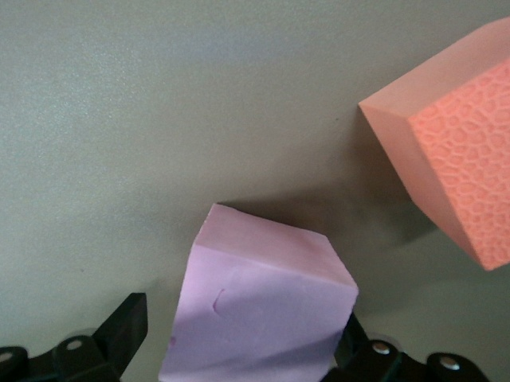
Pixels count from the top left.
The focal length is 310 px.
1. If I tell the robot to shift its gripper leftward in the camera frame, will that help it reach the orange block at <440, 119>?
no
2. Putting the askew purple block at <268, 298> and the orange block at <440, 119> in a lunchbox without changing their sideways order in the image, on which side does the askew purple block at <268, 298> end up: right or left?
left
